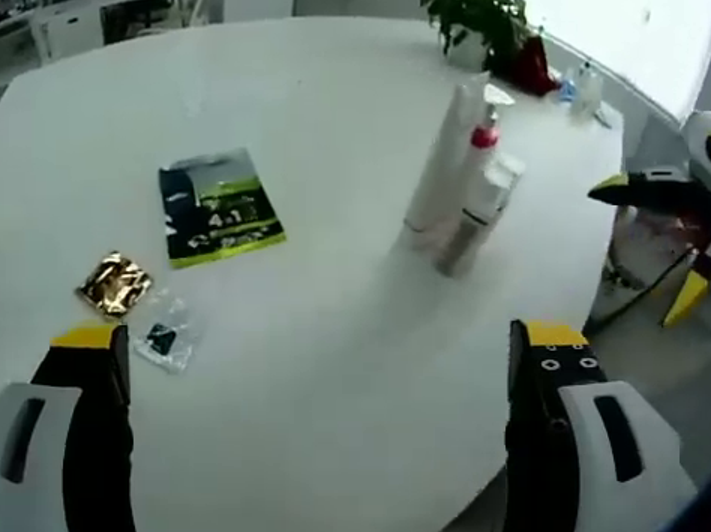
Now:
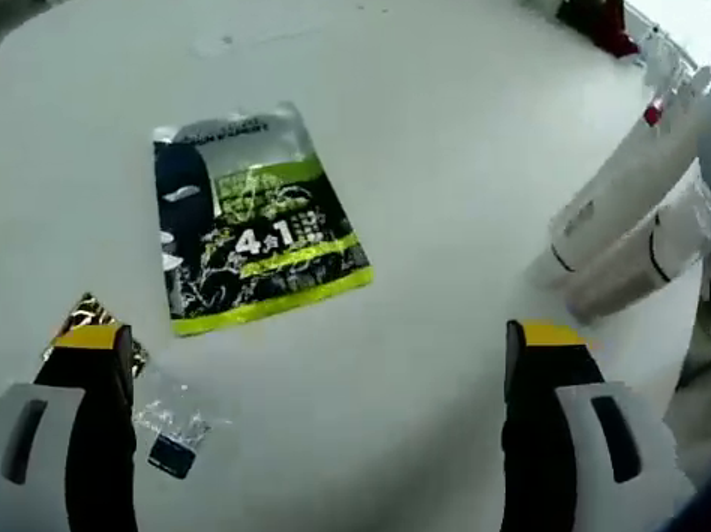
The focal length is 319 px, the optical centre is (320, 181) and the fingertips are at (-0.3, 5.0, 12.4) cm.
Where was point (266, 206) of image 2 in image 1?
[226, 202]
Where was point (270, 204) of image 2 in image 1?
[229, 201]
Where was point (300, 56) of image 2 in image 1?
[251, 118]
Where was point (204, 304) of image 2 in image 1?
[191, 251]
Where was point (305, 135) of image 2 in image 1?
[251, 167]
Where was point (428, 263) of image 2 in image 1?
[323, 232]
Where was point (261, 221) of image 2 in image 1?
[223, 209]
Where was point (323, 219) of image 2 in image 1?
[259, 210]
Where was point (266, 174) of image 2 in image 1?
[227, 187]
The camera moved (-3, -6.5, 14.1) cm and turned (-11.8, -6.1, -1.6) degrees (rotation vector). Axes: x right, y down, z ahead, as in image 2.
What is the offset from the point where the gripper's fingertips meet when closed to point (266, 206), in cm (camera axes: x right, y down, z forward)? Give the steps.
Match in image 1: (226, 202)
Lens distortion: small
Corrected for the turn = (226, 202) rotated by (11.8, 6.1, 1.6) degrees = (262, 134)
Disparity in y = 134 - 206 = -72 px
Pixels from centre = 134 - 181 = -47 px
Depth = (focal length * move down - pixels from centre * move ahead) / disparity = (319 * (-6.5) - (-47) * 14.1) / (-72) = (-2073.5 - (-662.7)) / (-72) = -1410.8 / (-72) = 19.6 cm
Right of the camera = (x - centre x) * depth / focal length = (266 - 320) * 19.6 / 319 = -3.3 cm
Down from the camera = (y - centre y) * depth / focal length = (206 - 181) * 19.6 / 319 = 1.5 cm
Offset = (right, down, depth) - fingertips = (-3.3, 1.5, 19.6) - (-0.3, 5.0, 12.4) = (-3.0, -3.5, 7.2) cm
Between the fingers? no
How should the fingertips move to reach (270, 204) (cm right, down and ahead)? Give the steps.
Match in image 1: (229, 201)
Lens distortion: small
Corrected for the turn = (229, 201) rotated by (11.8, 6.1, 1.6) degrees = (265, 133)
Disparity in y = 133 - 204 = -71 px
Pixels from centre = 133 - 181 = -48 px
Depth = (focal length * move down - pixels from centre * move ahead) / disparity = (319 * (-6.5) - (-48) * 14.1) / (-71) = (-2073.5 - (-676.8)) / (-71) = -1396.7 / (-71) = 19.7 cm
Right of the camera = (x - centre x) * depth / focal length = (270 - 320) * 19.7 / 319 = -3.1 cm
Down from the camera = (y - centre y) * depth / focal length = (204 - 181) * 19.7 / 319 = 1.4 cm
Offset = (right, down, depth) - fingertips = (-3.1, 1.4, 19.7) - (-0.3, 5.0, 12.4) = (-2.8, -3.6, 7.3) cm
Between the fingers? no
